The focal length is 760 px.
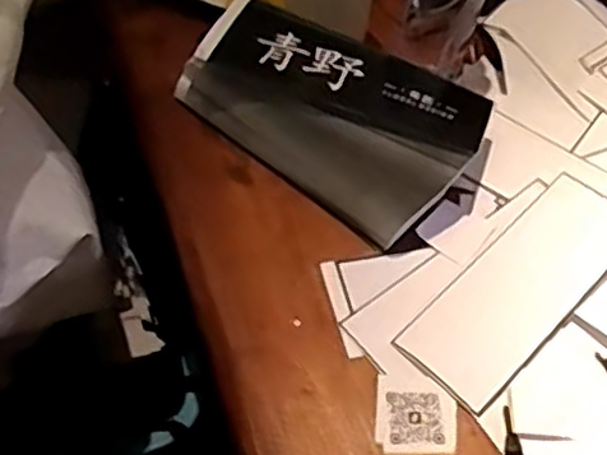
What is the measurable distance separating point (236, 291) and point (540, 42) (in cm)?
34.8

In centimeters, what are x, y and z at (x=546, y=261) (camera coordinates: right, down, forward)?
(17.0, 2.4, 53.7)

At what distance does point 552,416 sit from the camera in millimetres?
474

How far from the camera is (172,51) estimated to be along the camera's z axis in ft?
2.100

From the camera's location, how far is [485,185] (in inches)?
22.75

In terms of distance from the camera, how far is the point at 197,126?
1.949 ft

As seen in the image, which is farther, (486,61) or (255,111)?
(486,61)

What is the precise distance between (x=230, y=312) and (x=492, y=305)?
0.587 ft

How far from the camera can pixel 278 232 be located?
54.1cm

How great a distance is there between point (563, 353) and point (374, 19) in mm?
354

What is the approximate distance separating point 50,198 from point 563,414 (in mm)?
382

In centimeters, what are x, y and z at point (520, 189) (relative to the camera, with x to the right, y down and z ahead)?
(16.3, -2.8, 57.6)

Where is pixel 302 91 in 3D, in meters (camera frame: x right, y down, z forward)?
(-0.001, -0.097, 0.544)

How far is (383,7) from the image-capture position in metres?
0.693

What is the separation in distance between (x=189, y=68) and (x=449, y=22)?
0.201m

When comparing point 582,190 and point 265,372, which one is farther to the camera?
point 582,190

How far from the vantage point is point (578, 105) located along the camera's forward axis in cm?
62.9

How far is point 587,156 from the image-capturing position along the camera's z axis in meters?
0.603

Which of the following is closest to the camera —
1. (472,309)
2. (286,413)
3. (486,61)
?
(286,413)

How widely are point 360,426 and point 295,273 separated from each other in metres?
0.116

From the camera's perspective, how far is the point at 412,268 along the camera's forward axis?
0.536m

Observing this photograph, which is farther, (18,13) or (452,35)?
(452,35)

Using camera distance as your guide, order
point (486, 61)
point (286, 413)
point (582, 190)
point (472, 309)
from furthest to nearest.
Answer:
1. point (486, 61)
2. point (582, 190)
3. point (472, 309)
4. point (286, 413)
